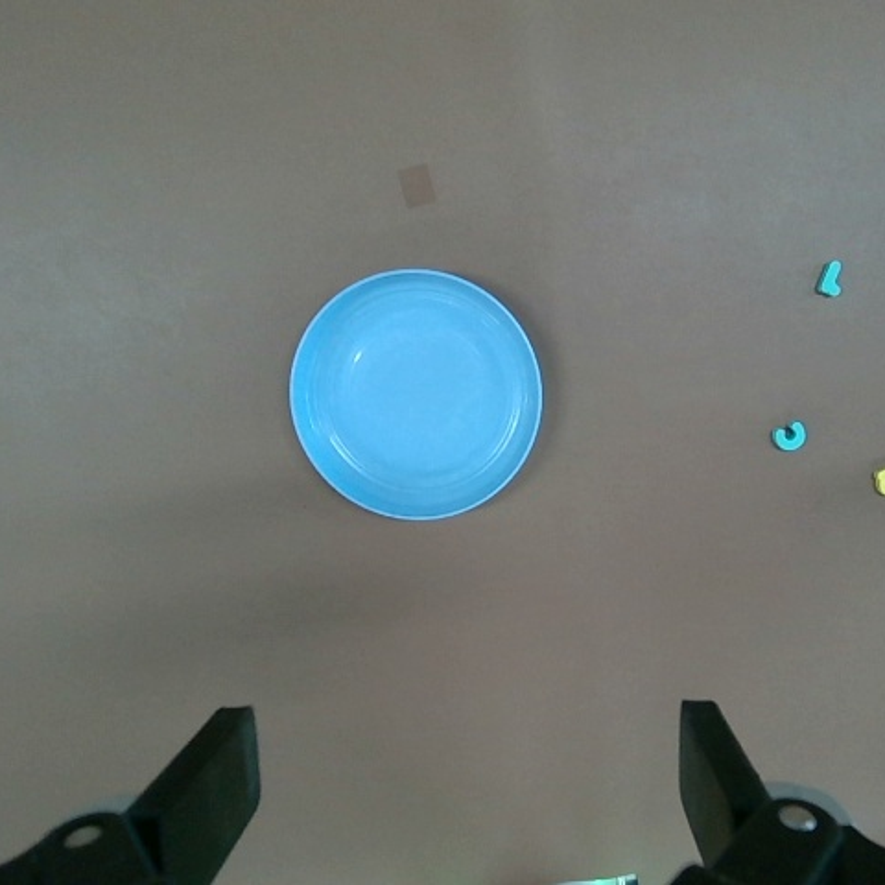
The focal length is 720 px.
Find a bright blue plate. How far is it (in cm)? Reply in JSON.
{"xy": [415, 377], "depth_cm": 57.4}
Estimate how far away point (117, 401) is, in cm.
57.9
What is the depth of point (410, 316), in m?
0.564
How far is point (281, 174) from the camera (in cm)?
54.9
